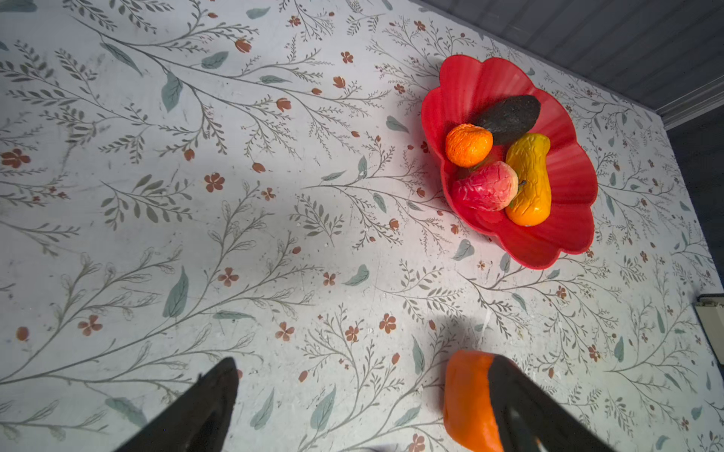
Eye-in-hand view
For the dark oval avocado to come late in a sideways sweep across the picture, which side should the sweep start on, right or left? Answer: left
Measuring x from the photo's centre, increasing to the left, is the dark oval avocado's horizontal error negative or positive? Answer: negative
